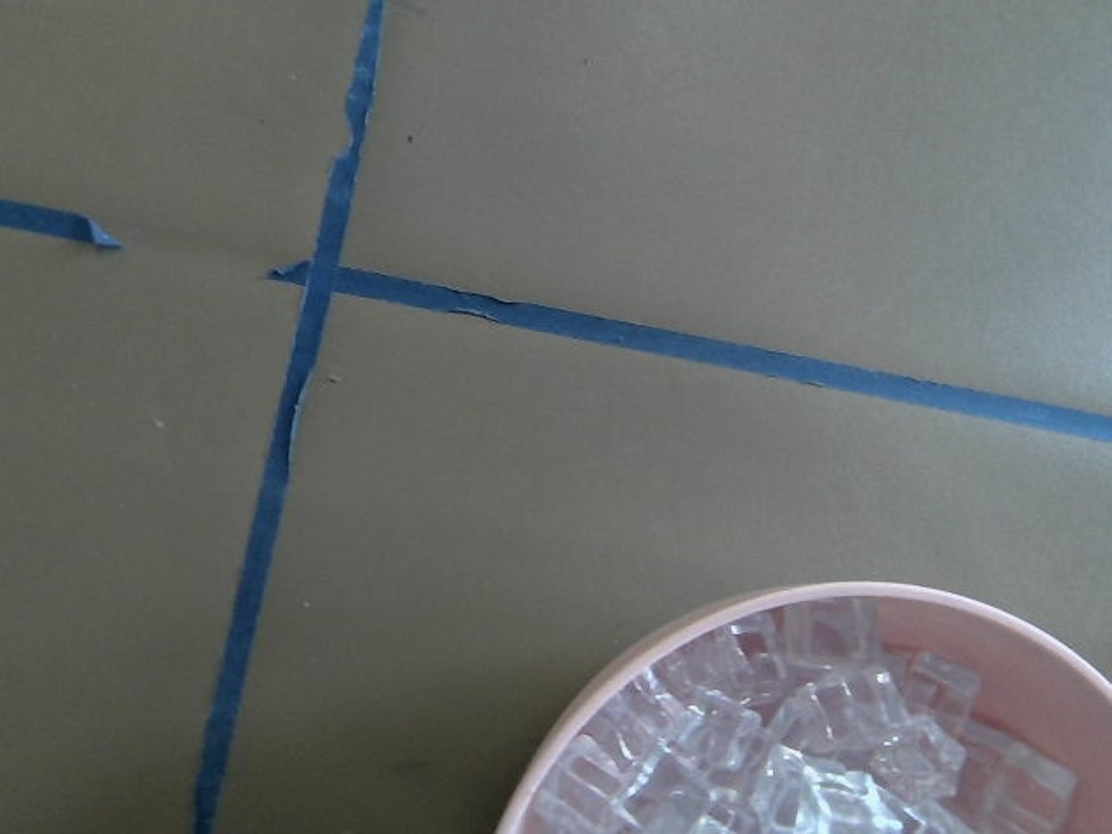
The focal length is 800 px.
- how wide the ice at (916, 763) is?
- 2.6 centimetres
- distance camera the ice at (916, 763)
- 25.1 centimetres
